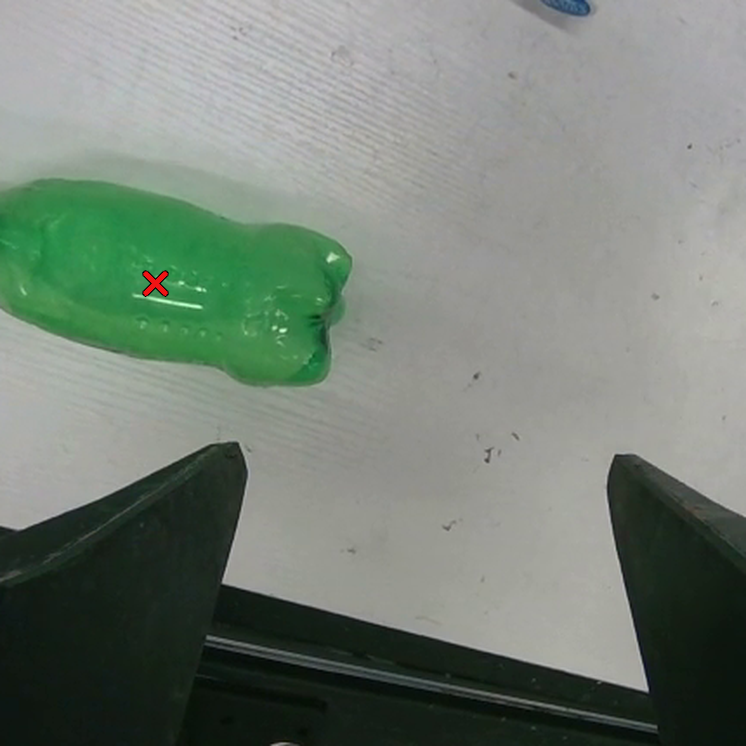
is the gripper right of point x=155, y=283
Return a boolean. True
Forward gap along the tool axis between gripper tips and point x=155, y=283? 8.4 cm.
